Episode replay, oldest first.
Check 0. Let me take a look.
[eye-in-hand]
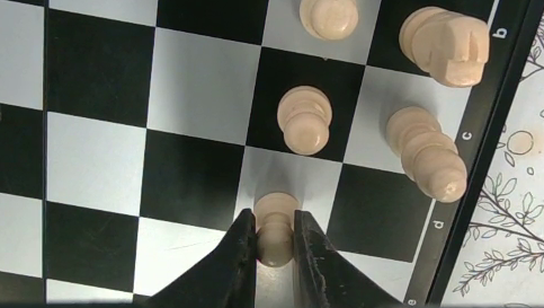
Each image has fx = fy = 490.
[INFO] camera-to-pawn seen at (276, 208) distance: 6.0 inches
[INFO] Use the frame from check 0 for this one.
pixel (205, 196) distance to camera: 6.3 inches
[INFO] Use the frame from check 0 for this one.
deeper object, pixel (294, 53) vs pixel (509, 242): pixel (509, 242)
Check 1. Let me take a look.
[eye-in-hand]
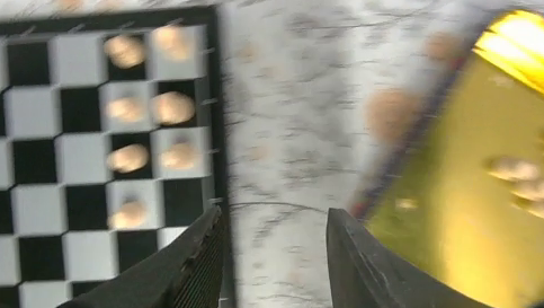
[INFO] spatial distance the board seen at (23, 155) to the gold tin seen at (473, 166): 11.6 inches
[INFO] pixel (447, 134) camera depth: 12.6 inches
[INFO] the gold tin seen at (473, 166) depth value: 12.6 inches
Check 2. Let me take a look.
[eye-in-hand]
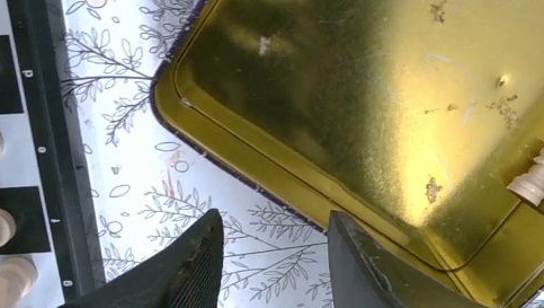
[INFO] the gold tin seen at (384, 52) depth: 8.4 inches
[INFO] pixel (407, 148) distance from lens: 8.9 inches
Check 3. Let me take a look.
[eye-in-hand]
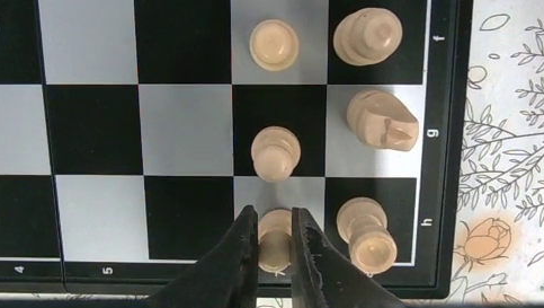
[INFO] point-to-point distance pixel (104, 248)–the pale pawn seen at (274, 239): 3.0 inches
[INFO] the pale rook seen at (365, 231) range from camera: 5.6 inches
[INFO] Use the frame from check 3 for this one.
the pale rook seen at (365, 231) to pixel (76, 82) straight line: 4.2 inches
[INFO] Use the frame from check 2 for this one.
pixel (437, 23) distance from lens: 8.3 inches
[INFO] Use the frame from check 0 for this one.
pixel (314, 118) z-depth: 4.9 inches
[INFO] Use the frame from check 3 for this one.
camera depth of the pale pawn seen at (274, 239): 5.3 inches
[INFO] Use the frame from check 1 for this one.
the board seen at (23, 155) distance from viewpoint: 12.4 inches
